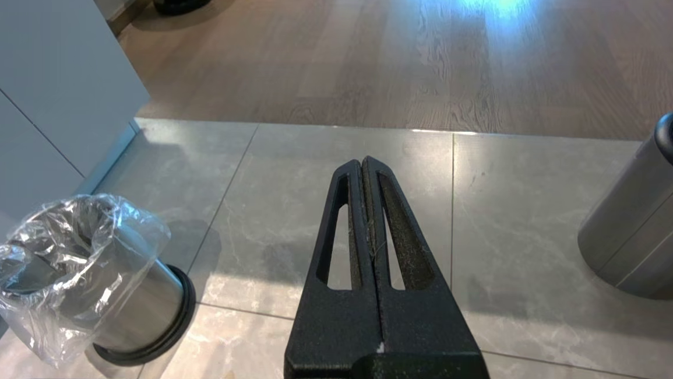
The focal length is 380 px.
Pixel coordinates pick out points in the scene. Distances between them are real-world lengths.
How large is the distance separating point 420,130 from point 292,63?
58.1 centimetres

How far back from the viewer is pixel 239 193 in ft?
3.33

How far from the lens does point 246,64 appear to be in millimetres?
1416

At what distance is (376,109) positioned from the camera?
1173 millimetres

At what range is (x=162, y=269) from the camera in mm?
763

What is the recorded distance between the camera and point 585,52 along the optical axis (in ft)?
4.03

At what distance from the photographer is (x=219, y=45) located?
5.027ft

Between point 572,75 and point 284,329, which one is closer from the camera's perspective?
point 284,329

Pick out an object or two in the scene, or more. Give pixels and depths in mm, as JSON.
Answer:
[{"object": "trash bin", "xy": [85, 266], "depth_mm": 571}]

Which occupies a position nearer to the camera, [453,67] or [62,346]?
[62,346]

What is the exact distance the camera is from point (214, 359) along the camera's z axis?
29.60 inches

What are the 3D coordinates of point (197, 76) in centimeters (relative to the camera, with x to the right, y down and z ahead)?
(-52.2, -42.6, 140.4)

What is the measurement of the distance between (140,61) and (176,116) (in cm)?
49.1

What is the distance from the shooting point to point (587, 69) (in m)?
1.18

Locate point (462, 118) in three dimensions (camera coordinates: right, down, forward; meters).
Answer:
(0.370, -0.209, 1.107)

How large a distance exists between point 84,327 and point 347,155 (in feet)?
2.17

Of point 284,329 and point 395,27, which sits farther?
point 395,27

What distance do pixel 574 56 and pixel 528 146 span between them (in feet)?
1.57
